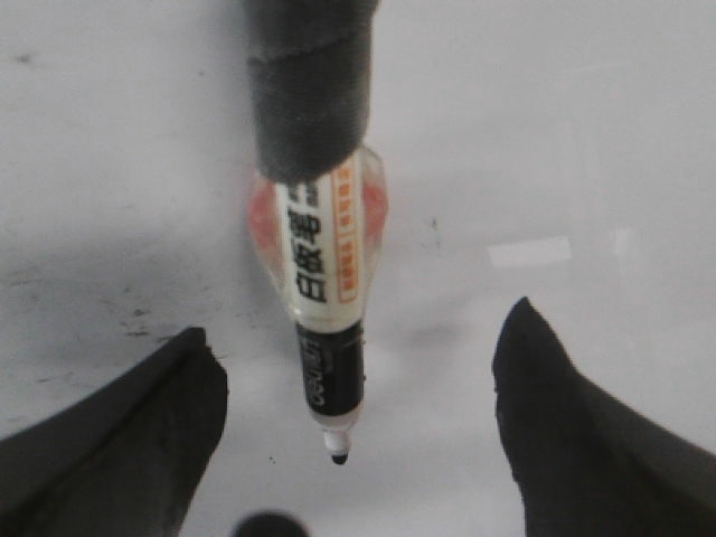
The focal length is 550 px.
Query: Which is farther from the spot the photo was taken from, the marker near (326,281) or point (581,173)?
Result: Point (581,173).
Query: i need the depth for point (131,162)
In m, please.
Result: 0.116m.
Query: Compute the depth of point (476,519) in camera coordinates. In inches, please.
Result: 8.5in.
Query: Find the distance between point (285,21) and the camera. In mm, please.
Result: 76mm.
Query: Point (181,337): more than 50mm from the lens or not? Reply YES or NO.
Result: YES.
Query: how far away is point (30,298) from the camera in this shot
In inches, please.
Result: 5.3in.
